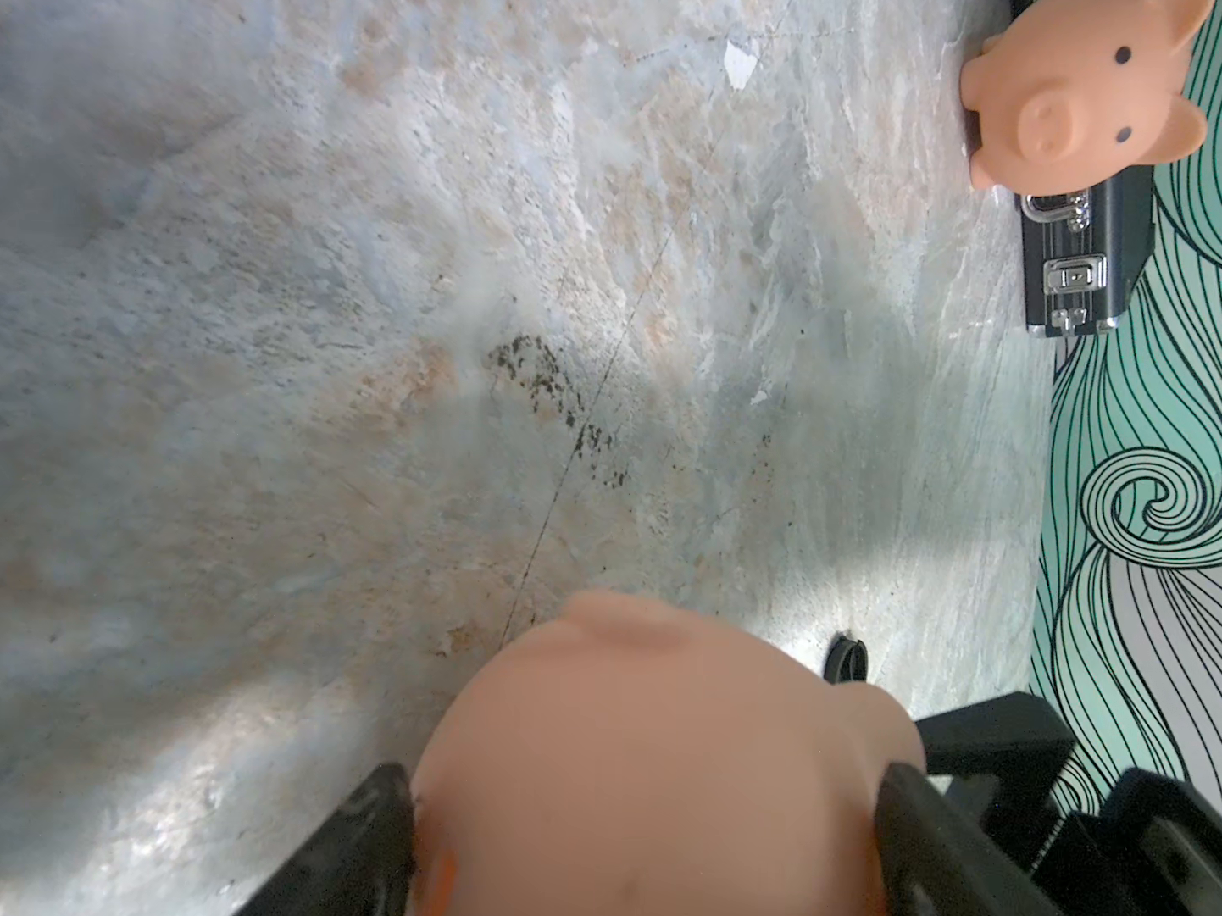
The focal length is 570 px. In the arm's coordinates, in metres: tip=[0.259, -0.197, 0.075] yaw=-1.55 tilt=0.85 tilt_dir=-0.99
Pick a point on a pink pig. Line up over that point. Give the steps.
Pink pig: at (1069, 85)
Going straight down, the gripper lands at: (450, 664)
Offset right in the image ≈ 0.327 m
Offset up in the image ≈ 0.229 m
Image right, in the arm's axes = (cos(yaw), sin(yaw)) = (cos(-1.55), sin(-1.55)) = (0.021, -1.000)
Image up, in the arm's axes = (-sin(yaw), cos(yaw)) = (1.000, 0.021)
Move = offset right · image right + offset up · image up = 0.327 · (0.021, -1.000) + 0.229 · (1.000, 0.021) = (0.236, -0.322) m
Target = tip + move = (0.259, -0.197) + (0.236, -0.322) = (0.495, -0.519) m
Distance to move = √(0.236² + (-0.322)²) = 0.399 m
Lined up already (within 0.02 m)? 0.399 ≥ 0.02, so no
